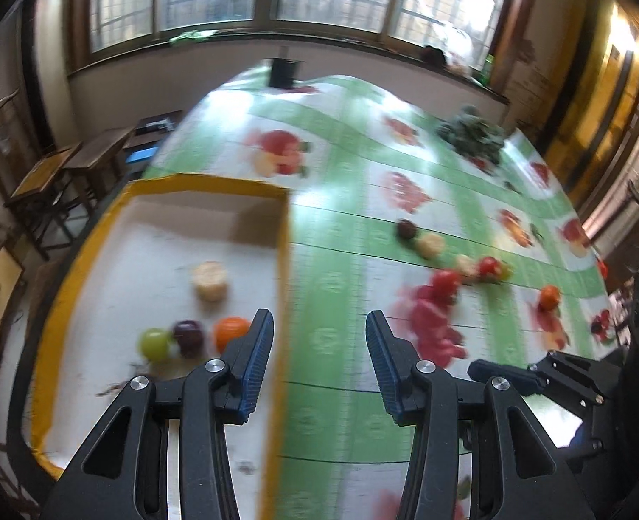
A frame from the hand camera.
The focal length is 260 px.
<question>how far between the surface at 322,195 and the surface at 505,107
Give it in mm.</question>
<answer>1499 mm</answer>
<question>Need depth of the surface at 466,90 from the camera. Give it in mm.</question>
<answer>1001 mm</answer>
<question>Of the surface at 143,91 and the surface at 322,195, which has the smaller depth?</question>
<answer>the surface at 322,195</answer>
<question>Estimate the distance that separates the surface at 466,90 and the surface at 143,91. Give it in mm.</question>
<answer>1783 mm</answer>
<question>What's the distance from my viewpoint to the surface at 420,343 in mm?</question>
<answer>211 mm</answer>
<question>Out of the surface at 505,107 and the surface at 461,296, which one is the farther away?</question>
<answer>the surface at 505,107</answer>
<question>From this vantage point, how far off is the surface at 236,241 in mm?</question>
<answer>246 mm</answer>
